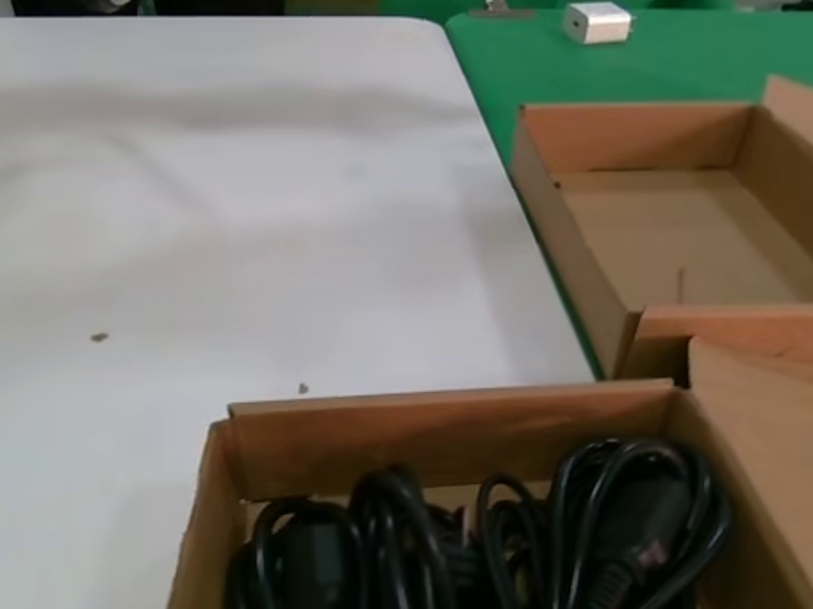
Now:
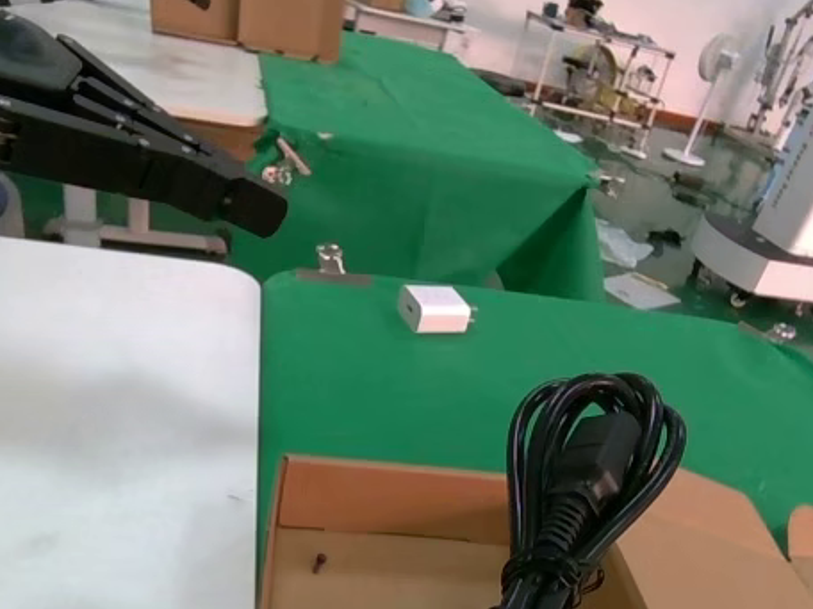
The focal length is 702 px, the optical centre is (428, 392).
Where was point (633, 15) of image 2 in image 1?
out of view
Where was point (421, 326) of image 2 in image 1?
[588, 37]
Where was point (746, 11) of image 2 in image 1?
out of view
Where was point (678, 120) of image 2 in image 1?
out of view
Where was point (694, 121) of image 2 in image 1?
out of view
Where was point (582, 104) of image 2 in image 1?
out of view
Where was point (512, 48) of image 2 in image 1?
out of view
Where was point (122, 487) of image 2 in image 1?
[398, 144]
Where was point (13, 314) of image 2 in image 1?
[270, 61]
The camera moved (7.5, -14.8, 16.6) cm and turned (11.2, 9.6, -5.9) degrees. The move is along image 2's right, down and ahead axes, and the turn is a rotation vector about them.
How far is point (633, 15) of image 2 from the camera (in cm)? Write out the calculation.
In image 1: out of view, so can't triangulate
Estimated depth ≈ 528.1 cm
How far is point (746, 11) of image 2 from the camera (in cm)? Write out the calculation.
In image 1: out of view, so can't triangulate
Estimated depth ≈ 549.5 cm
